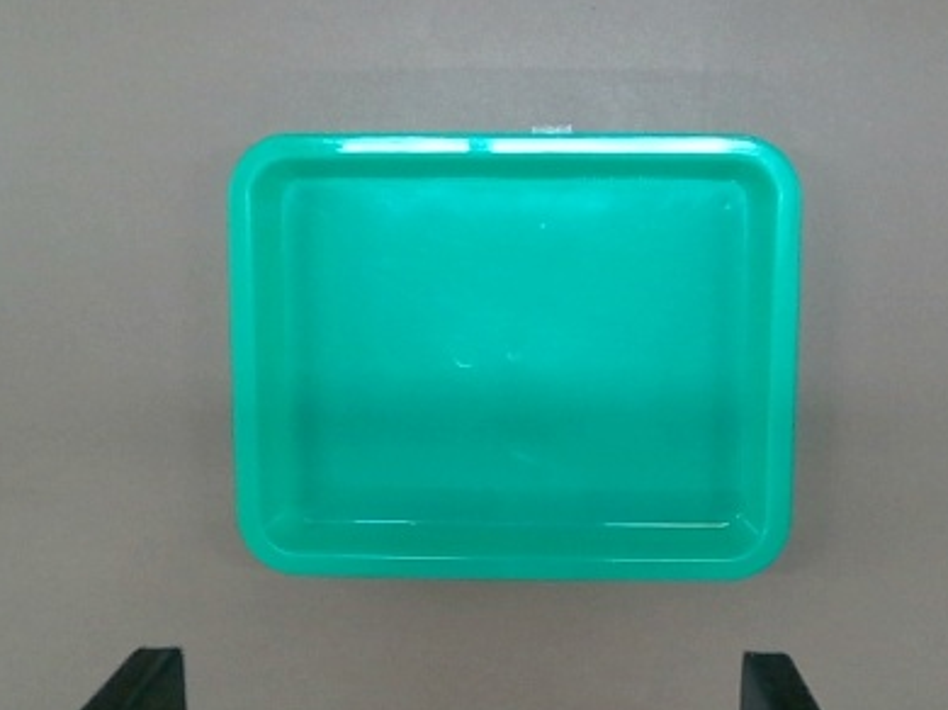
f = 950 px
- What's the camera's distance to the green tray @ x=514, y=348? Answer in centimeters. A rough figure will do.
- Approx. 59 cm
